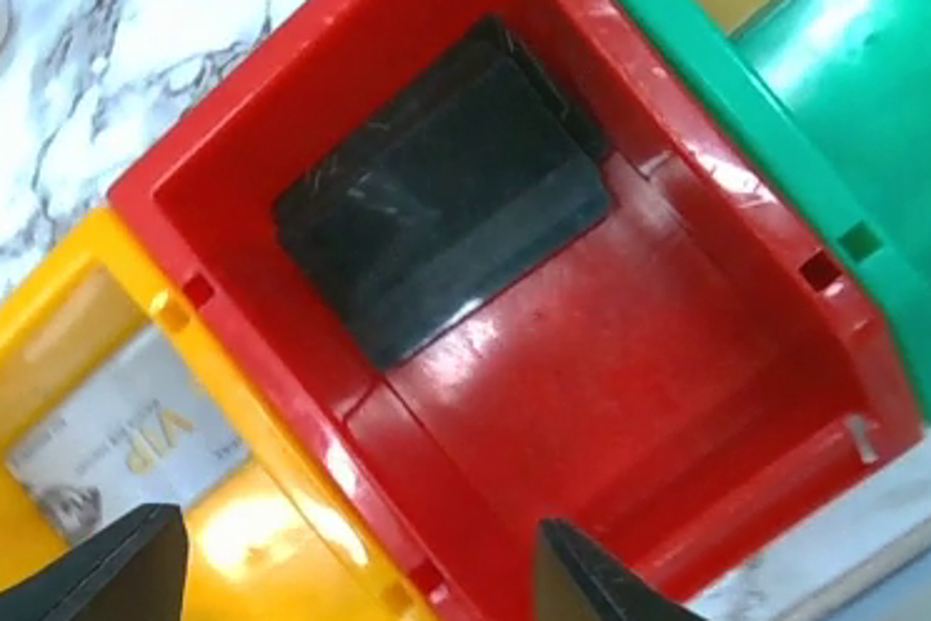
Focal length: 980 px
Question: Is the gripper opening of 150 mm too narrow to fit around the red tray near x=686, y=381? True or false?
Answer: false

Question: With the wrist camera held in place, toward which side should the red tray near x=686, y=381 be moved to centre it horizontally in the image?
Answer: left

